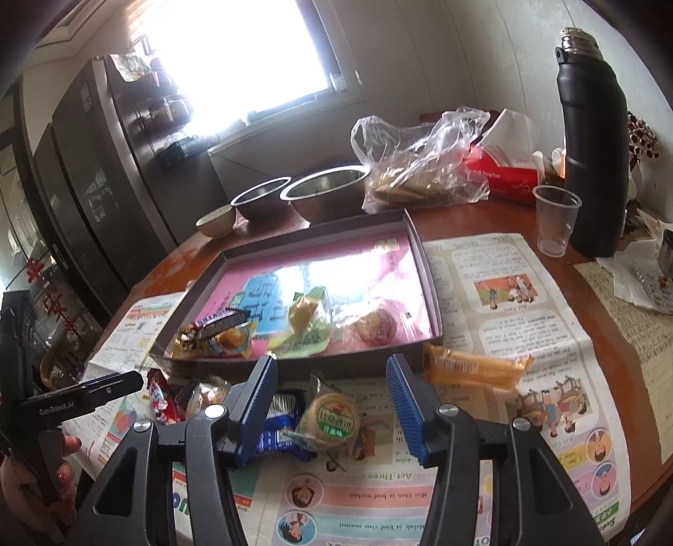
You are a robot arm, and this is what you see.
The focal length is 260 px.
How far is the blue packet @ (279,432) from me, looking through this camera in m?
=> Close to 0.155 m.
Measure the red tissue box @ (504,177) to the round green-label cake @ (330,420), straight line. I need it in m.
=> Close to 0.446 m.
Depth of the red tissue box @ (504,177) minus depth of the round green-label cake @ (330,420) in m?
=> 0.186 m.
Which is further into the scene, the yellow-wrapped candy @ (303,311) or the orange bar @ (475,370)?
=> The yellow-wrapped candy is further.
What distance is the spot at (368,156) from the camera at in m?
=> About 0.399 m.
